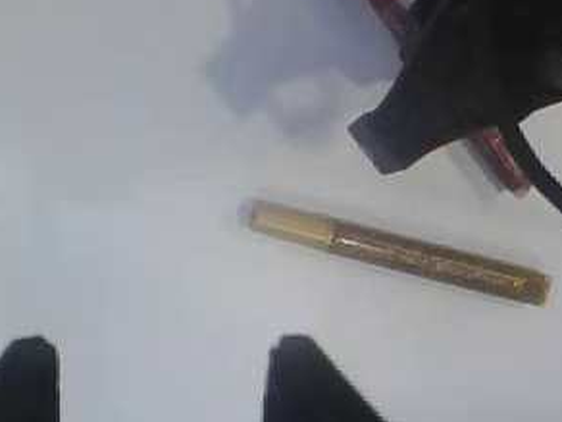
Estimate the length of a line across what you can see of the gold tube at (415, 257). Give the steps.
Real size ≈ 12.8 cm
Edge pixels: (244, 213), (546, 291)
Apparent size = √((546 − 244)² + (291 − 213)²) = 312 px
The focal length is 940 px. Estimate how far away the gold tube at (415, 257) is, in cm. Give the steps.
Distance = focal length × real size ÷ apparent size = 940 × 12.8 ÷ 312 = 38.6 cm
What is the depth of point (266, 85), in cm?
38.9
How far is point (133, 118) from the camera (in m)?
0.38
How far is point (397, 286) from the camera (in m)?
0.40
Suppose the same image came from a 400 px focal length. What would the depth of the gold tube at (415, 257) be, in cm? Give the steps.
Distance = focal length × real size ÷ apparent size = 400 × 12.8 ÷ 312 = 16.4 cm
